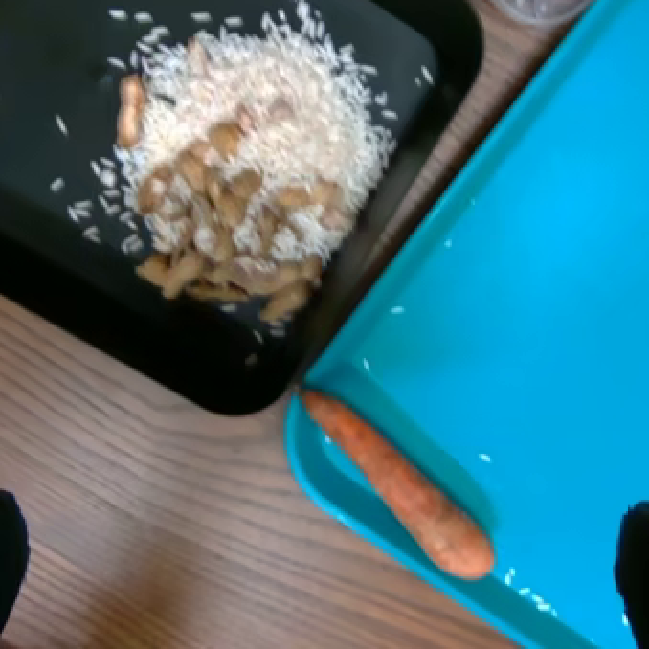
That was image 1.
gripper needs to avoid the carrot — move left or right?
Left.
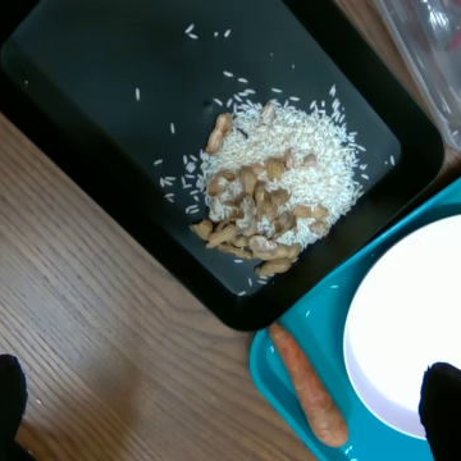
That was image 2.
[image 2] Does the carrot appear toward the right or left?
Right.
